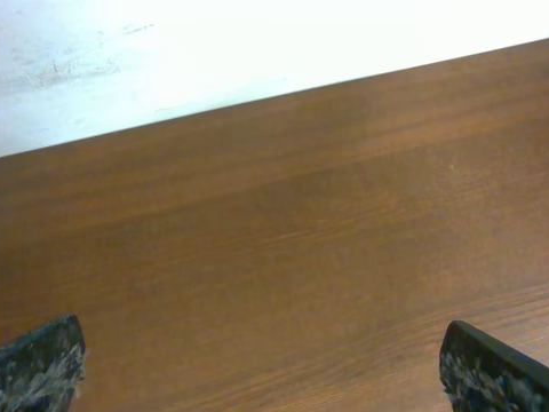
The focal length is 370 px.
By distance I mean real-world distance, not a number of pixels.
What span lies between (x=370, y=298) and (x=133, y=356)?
11.89 inches

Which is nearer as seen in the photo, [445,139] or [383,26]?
[383,26]

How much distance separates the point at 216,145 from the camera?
0.565 meters

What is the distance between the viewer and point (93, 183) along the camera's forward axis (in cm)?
53.7

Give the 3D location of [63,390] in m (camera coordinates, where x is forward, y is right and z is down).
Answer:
(0.084, -0.048, 0.042)

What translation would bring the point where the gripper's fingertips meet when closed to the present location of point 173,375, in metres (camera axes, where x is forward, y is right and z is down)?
(0.341, -0.118, 0.167)

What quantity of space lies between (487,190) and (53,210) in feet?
2.055

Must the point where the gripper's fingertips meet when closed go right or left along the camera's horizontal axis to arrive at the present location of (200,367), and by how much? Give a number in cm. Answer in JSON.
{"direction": "left", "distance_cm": 8.6}

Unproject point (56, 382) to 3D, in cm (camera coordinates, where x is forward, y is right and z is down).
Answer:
(8.1, -4.9, 3.9)

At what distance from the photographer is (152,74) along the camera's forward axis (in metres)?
0.496

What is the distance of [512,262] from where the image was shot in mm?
499

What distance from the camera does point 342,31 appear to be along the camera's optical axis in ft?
1.707

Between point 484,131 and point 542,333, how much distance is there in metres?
0.303

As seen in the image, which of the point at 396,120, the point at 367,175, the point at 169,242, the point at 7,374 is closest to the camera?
the point at 7,374

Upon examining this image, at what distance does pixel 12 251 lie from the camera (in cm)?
49.5

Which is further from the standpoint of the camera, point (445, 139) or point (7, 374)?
point (445, 139)

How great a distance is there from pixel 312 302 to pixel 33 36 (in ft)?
1.464

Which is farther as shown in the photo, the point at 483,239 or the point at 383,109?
the point at 383,109

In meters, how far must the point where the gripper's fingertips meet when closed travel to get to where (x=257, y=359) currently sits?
0.382

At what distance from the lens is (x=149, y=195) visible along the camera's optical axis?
0.531 metres

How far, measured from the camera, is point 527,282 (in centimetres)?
48.9

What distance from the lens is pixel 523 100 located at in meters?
0.611

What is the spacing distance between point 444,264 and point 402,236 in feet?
0.214

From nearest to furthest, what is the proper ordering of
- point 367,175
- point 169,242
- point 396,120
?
point 169,242, point 367,175, point 396,120

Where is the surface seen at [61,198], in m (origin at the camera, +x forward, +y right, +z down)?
(0.527, -0.307, -0.011)

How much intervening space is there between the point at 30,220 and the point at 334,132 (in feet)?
1.512

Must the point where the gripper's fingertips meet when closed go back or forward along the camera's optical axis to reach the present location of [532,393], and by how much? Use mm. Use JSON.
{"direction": "back", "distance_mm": 29}
